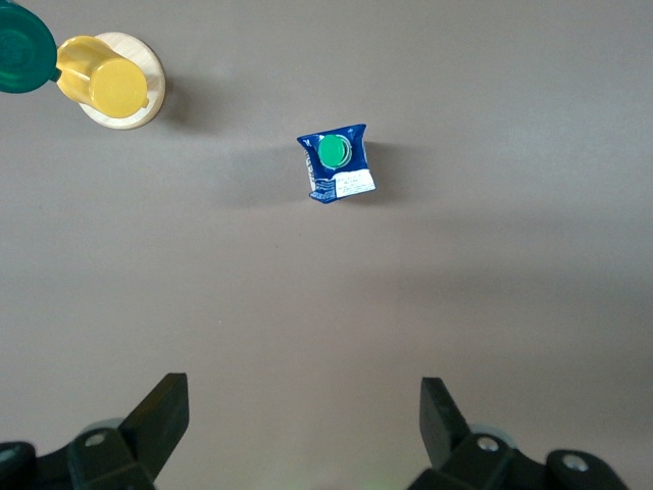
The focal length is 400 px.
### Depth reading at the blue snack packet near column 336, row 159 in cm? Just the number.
43.9

